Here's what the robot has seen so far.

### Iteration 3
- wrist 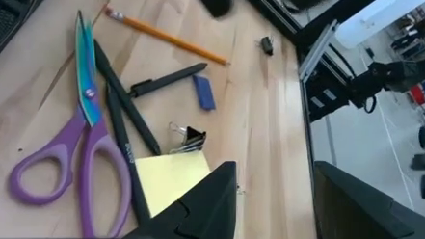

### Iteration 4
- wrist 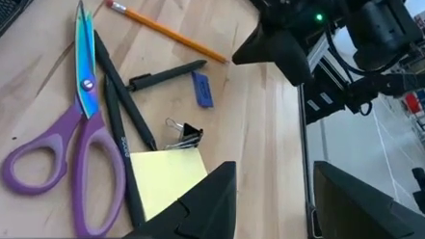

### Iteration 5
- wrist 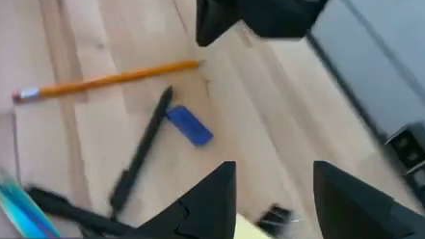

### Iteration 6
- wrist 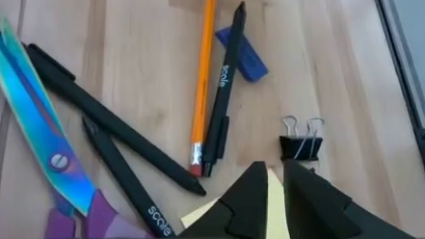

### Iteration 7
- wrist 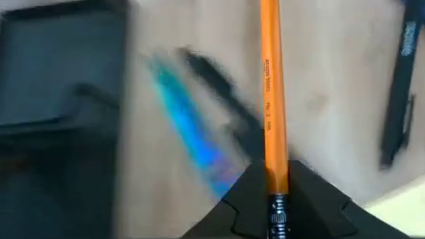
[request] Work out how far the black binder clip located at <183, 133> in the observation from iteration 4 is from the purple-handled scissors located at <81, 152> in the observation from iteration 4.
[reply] about 0.102 metres
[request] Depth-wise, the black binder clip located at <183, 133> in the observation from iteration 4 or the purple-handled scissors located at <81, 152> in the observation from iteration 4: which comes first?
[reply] the purple-handled scissors
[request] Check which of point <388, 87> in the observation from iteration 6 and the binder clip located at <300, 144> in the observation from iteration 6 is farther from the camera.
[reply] point <388, 87> in the observation from iteration 6
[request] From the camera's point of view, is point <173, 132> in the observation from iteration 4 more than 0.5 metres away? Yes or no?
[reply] no
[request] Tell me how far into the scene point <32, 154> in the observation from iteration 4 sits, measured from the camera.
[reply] about 0.233 metres
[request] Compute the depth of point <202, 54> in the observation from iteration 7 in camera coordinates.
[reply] about 0.203 metres
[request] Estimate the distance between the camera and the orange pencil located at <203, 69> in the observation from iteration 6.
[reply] about 0.232 metres
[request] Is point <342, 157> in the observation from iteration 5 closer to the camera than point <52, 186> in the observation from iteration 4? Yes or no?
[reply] no
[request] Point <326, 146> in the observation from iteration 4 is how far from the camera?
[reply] about 2.903 metres
